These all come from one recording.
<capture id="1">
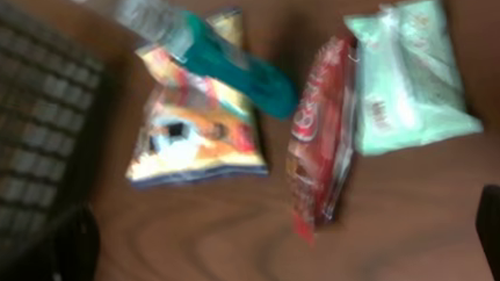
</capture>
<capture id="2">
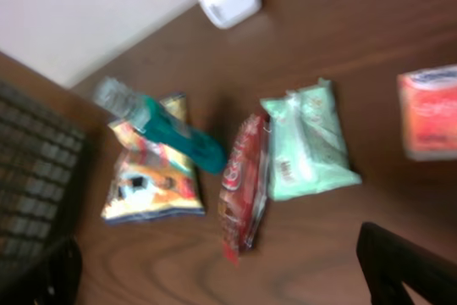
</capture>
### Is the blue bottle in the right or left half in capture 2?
left

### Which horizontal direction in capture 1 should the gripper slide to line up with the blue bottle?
left

